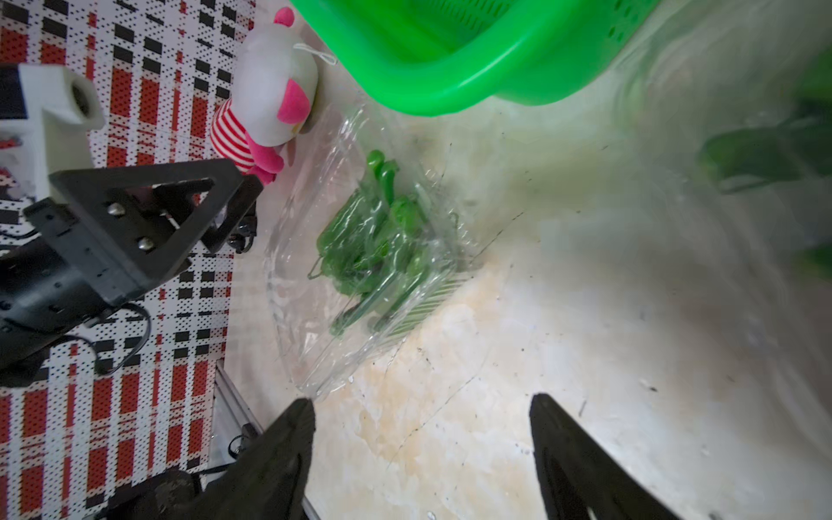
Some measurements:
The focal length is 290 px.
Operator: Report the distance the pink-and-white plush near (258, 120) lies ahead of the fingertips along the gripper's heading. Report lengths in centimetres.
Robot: 28 cm
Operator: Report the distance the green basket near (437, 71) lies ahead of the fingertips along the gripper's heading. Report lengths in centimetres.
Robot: 5 cm
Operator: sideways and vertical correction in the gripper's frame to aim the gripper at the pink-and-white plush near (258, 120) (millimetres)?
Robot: 177 mm to the left, then 70 mm up
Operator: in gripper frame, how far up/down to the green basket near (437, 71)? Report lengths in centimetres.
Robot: 10 cm up
